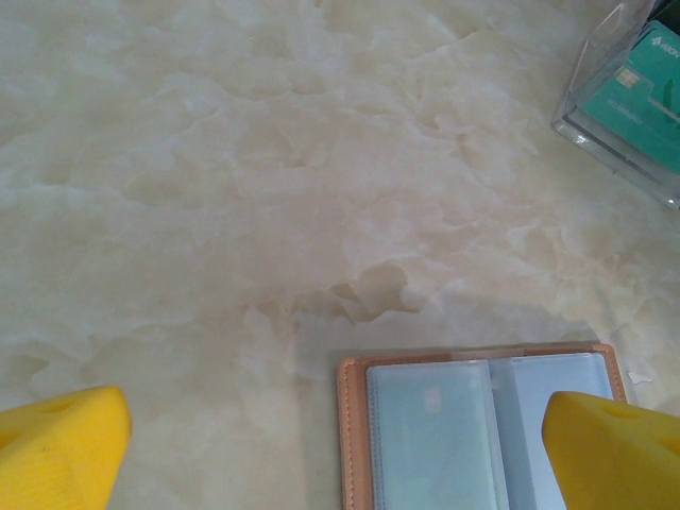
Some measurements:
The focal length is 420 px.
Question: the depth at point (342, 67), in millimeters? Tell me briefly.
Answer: The camera sees point (342, 67) at a depth of 240 mm.

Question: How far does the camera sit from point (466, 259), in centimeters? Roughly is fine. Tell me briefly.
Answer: From the lens, point (466, 259) is about 23 cm away.

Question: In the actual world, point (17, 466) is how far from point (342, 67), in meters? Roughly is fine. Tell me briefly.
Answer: Measured point to point, point (17, 466) and point (342, 67) are 0.23 m apart.

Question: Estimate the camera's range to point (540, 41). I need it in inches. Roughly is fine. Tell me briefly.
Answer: From the viewpoint of this photo, point (540, 41) is 11 in away.

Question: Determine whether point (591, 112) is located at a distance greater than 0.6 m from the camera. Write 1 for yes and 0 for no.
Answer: 0

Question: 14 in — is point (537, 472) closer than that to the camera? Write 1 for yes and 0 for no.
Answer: 1

